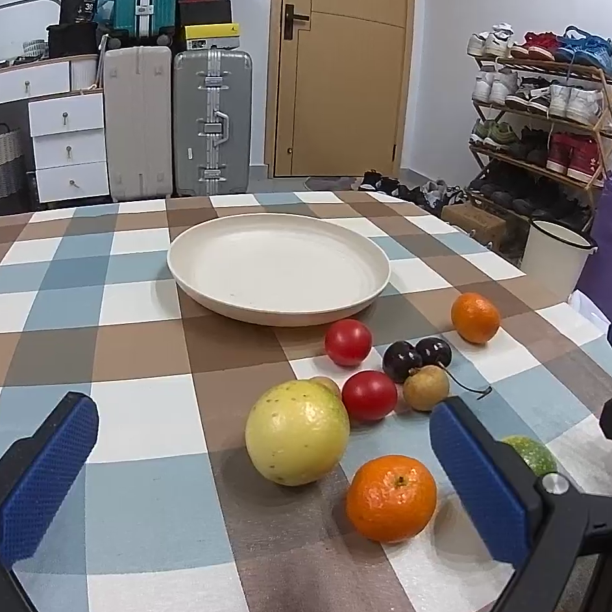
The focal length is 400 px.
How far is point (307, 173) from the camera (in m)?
2.69
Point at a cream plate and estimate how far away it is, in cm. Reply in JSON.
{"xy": [283, 270], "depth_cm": 42.2}
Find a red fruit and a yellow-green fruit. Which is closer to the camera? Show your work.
Red fruit: pixel (348, 340), depth ≈ 29.3 cm
Yellow-green fruit: pixel (298, 428), depth ≈ 18.9 cm
Compare the depths: 18.9 < 29.3
Closer to the camera: yellow-green fruit
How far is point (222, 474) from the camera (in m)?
0.21
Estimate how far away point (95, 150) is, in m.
1.80
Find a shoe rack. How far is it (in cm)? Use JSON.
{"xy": [575, 74], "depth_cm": 116.5}
